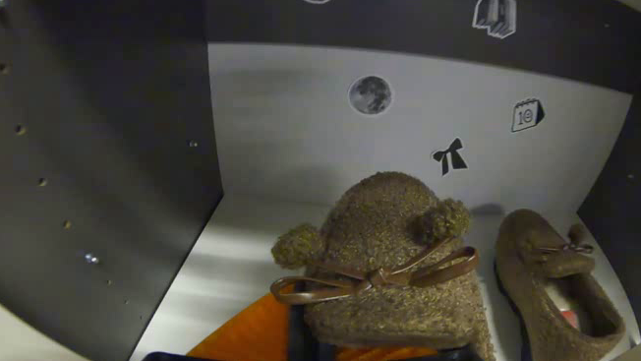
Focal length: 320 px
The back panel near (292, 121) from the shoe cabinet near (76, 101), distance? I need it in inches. roughly 8.4 in
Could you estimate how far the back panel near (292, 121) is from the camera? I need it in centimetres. roughly 30.9 cm
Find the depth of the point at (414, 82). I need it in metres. roughly 0.267 m
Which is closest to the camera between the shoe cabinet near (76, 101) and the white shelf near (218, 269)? the shoe cabinet
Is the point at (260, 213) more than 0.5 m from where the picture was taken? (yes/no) no
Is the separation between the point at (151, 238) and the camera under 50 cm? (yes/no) yes
